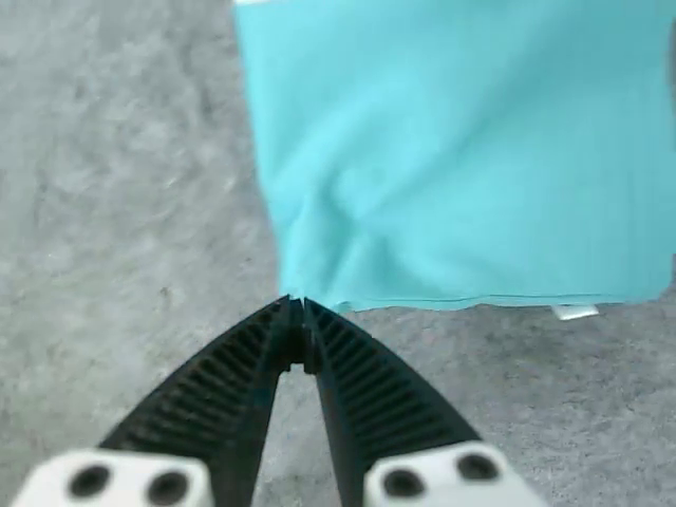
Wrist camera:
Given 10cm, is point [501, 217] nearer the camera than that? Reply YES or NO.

NO.

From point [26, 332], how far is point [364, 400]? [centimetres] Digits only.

23.9

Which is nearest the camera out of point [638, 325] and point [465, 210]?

point [465, 210]

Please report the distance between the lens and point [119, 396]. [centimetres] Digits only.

26.8

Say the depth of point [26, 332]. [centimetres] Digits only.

26.0

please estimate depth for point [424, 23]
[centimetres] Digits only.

19.9

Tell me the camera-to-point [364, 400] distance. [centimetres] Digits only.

9.5

